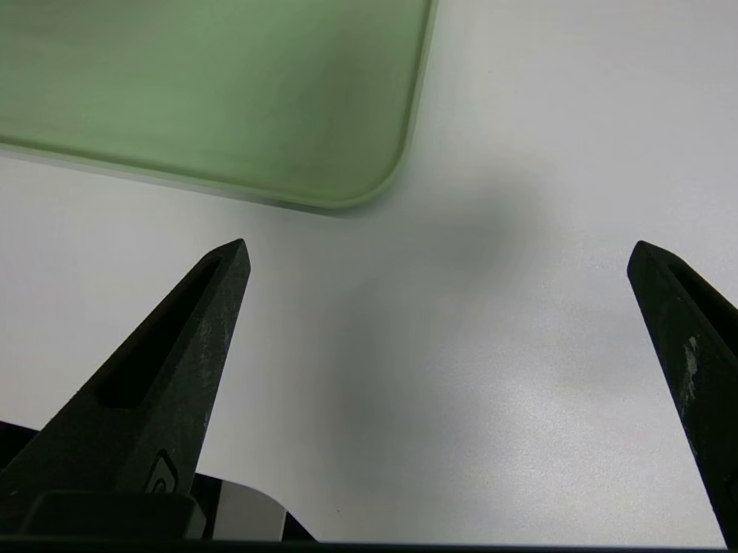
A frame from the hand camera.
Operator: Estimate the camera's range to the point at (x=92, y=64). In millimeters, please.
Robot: 259 mm.
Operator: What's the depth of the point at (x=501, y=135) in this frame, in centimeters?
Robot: 22.4 cm.
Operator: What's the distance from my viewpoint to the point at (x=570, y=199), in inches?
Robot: 8.6 in.
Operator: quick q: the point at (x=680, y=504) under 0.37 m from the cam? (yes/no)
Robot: Yes.
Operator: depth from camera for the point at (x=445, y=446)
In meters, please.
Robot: 0.231 m.
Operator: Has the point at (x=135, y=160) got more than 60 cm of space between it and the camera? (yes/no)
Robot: No.
